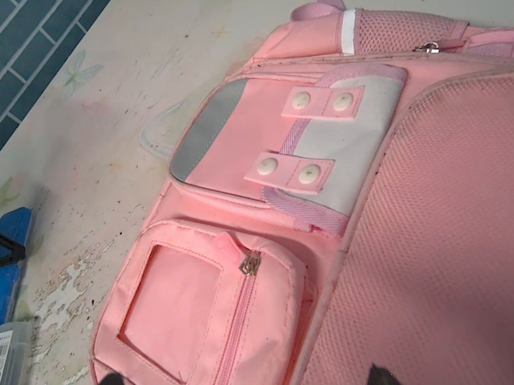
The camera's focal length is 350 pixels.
Please say whether the pink buckle at x=288, y=172 lies to the right of the robot's hand. Yes
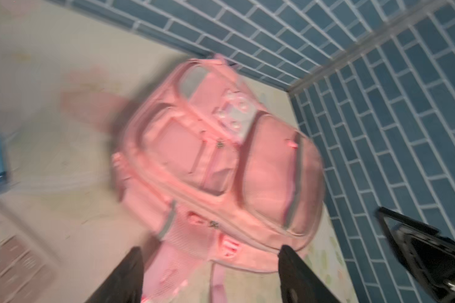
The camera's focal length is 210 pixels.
Please say whether the backpack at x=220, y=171 lies to the right of the robot's hand. Yes
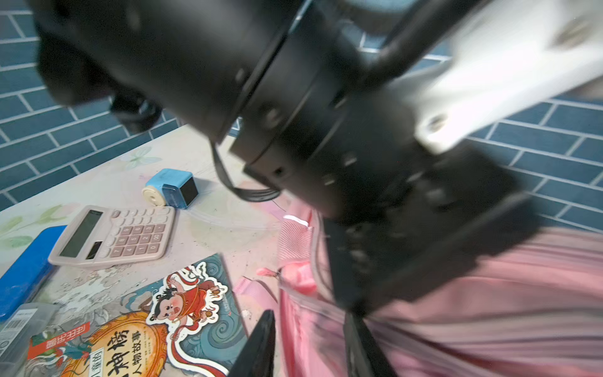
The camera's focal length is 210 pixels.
Please say whether the calculator lies to the right of the robot's hand. No
